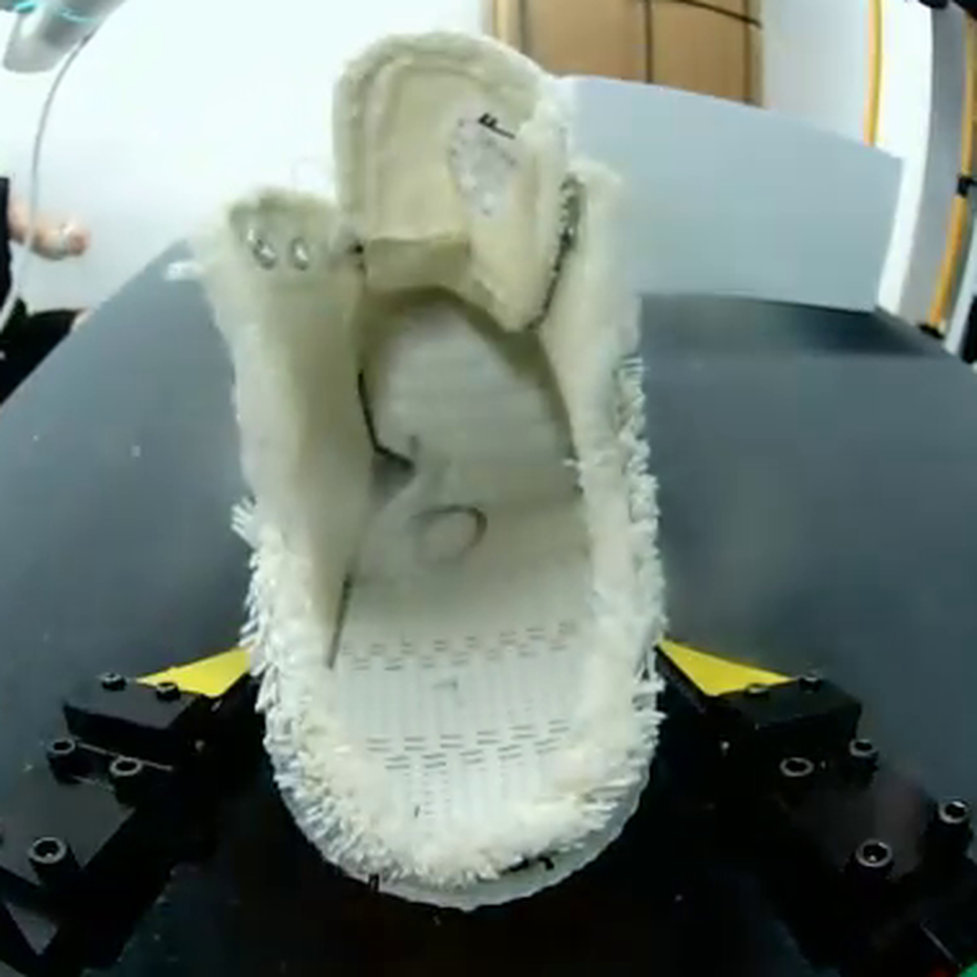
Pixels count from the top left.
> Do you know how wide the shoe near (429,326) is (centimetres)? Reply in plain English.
It measures about 6.9 centimeters.
